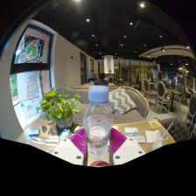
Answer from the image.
> Estimate the true distance between the potted green plant at (59, 107) and the pale blue cap at (99, 93). I need it in m.
0.38 metres
> Find the depth of the potted green plant at (59, 107). I need it in m.
0.40 metres
> distance camera the surface at (63, 77)
I need it in m.
2.02 metres
> camera to the pale blue cap at (99, 93) distance pls
I need it in m.
0.09 metres
> Hey, which is nearer the camera, the surface at (150, 141) or the wooden table at (140, 129)?
The surface at (150, 141)
> Estimate, in the real 3D scene, the distance from the wooden table at (140, 129) to the surface at (99, 60). I need it in m.
6.28 metres
